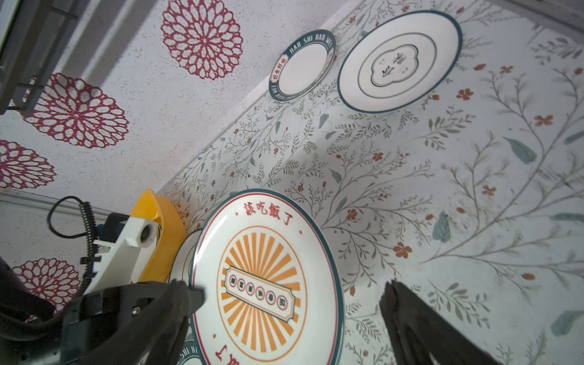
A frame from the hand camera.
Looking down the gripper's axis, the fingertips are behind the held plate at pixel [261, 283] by 7 centimetres.
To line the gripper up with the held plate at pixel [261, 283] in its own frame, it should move 3 centimetres left and 8 centimetres down.
